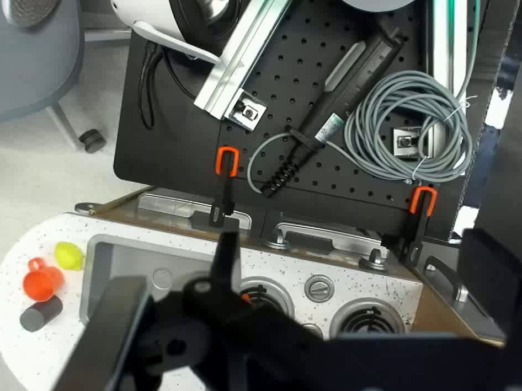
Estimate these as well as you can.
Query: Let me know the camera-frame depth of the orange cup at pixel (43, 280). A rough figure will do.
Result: ~71 centimeters.
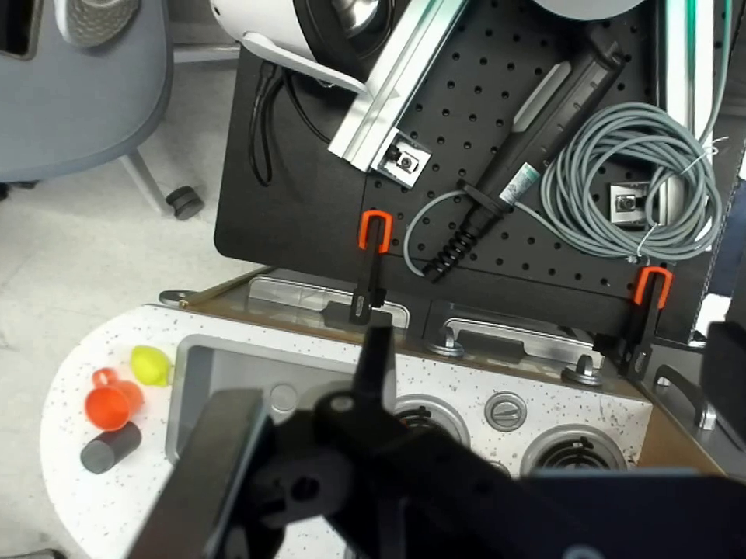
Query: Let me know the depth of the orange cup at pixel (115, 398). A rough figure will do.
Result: ~71 centimeters.
